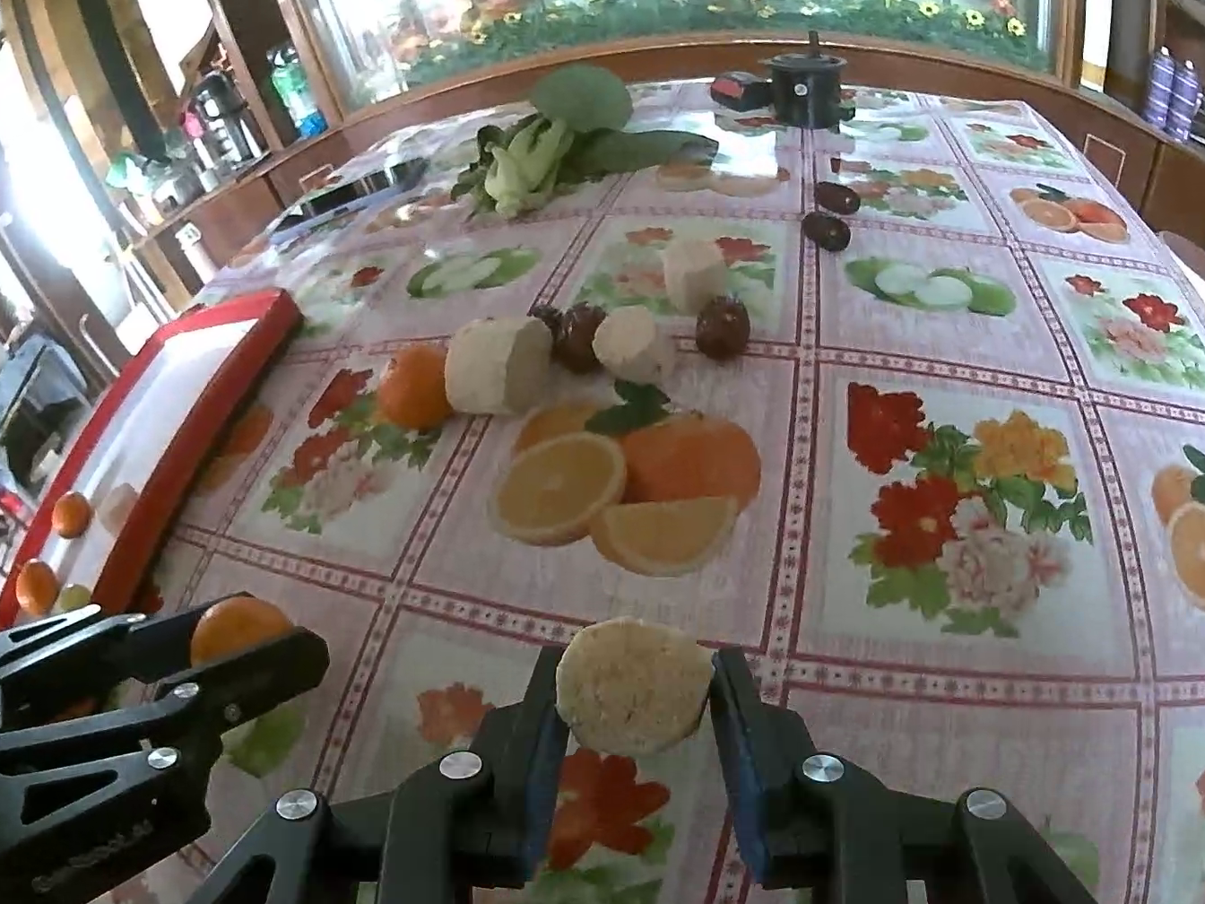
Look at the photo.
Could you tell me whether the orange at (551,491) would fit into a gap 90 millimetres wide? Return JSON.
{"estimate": true}
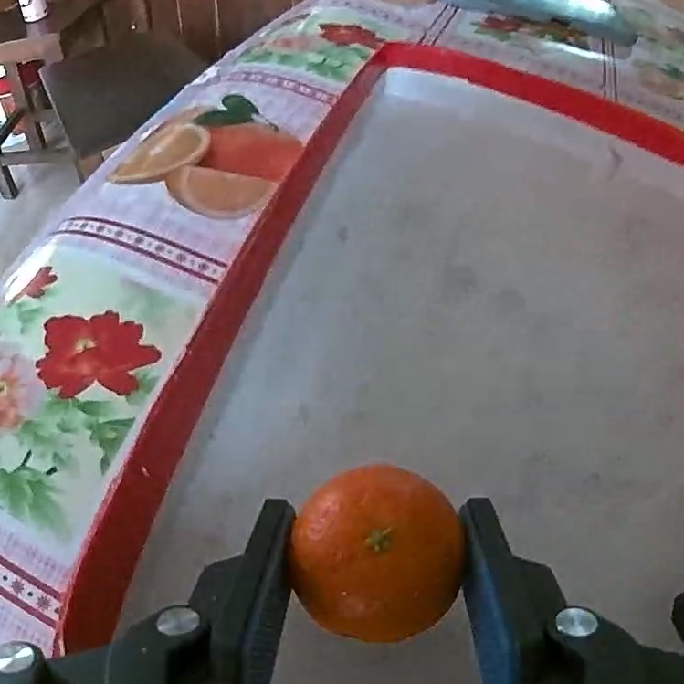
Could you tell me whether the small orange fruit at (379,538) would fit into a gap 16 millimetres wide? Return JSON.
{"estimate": false}
